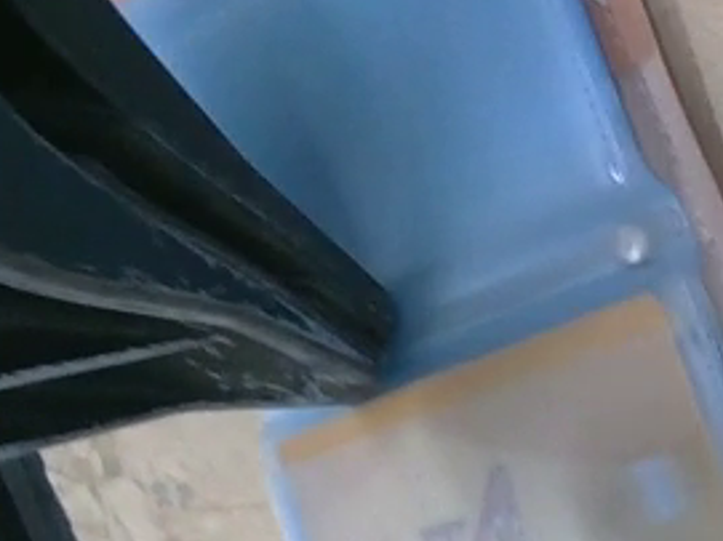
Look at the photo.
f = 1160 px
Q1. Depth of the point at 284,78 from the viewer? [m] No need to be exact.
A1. 0.20 m

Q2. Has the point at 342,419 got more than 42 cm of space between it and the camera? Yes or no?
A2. no

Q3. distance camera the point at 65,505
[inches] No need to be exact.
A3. 11 in

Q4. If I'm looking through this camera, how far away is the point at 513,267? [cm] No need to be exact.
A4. 17 cm

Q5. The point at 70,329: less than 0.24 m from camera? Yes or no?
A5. yes

